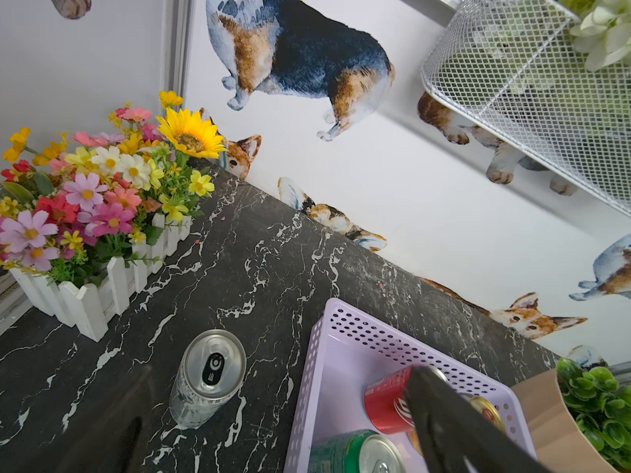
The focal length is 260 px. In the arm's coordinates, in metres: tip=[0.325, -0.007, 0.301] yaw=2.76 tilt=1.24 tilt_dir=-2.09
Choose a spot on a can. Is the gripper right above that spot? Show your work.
Can: at (207, 380)
Spot straight below the gripper: (186, 454)
Error right in the picture ≈ -0.008 m (measured parallel to the ground, though from here the point appears right of the landing spot)
Error up in the picture ≈ 0.036 m
Picture right, in the arm's axes = (cos(yaw), sin(yaw)) = (cos(2.76), sin(2.76)) = (-0.928, 0.372)
Picture up, in the arm's axes = (-sin(yaw), cos(yaw)) = (-0.372, -0.928)
Move = error right × picture right + error up × picture up = -0.008 × (-0.928, 0.372) + 0.036 × (-0.372, -0.928) = (-0.006, -0.036) m
Goal = tip + move = (0.325, -0.007) + (-0.006, -0.036) = (0.319, -0.043) m
Distance to move = √((-0.006)² + (-0.036)²) = 0.036 m
Lined up (within 0.02 m)? 0.036 ≥ 0.02, so no
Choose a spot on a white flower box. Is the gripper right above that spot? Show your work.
White flower box: at (98, 298)
Spot straight below the gripper: (186, 454)
Error right in the picture ≈ -0.128 m
Error up in the picture ≈ 0.112 m
Picture right, in the arm's axes = (cos(yaw), sin(yaw)) = (cos(2.76), sin(2.76)) = (-0.928, 0.372)
Picture up, in the arm's axes = (-sin(yaw), cos(yaw)) = (-0.372, -0.928)
Move = error right × picture right + error up × picture up = -0.128 × (-0.928, 0.372) + 0.112 × (-0.372, -0.928) = (0.077, -0.152) m
Goal = tip + move = (0.325, -0.007) + (0.077, -0.152) = (0.402, -0.159) m
Distance to move = √(0.077² + (-0.152)²) = 0.170 m
Lined up (within 0.02 m)? 0.170 ≥ 0.02, so no
